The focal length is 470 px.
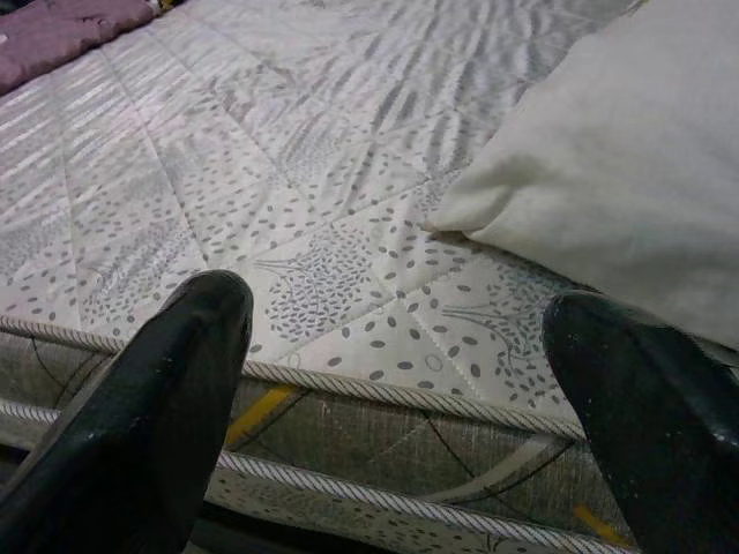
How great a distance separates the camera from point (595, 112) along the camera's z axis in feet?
0.789

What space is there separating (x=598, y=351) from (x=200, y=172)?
46.2 centimetres

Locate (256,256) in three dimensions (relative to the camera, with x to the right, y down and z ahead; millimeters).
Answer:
(-89, -16, 365)

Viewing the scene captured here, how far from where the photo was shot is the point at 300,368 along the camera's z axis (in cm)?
28.5

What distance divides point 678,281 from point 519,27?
0.541 m

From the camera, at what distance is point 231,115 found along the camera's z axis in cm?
56.2

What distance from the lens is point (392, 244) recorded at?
13.81 inches

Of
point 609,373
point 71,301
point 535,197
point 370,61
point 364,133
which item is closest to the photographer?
point 609,373

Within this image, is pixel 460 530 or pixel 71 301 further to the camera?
pixel 71 301

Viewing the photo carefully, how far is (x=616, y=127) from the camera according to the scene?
231 mm

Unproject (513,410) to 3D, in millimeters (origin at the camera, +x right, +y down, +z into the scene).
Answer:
(74, 69, 242)

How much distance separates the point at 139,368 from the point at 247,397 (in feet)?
0.777

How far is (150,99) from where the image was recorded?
649 mm

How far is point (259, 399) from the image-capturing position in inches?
11.25

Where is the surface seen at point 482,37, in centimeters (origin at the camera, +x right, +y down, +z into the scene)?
(15.2, -32.6, 63.1)

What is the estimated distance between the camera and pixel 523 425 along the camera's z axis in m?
0.234

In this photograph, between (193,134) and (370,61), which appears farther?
(370,61)

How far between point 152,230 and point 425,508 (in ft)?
1.047

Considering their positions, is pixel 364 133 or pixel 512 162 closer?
pixel 512 162

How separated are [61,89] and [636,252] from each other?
0.861 meters

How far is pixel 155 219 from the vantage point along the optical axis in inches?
16.74

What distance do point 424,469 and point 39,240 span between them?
1.322ft

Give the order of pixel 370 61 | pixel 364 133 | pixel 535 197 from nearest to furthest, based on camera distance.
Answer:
pixel 535 197 → pixel 364 133 → pixel 370 61
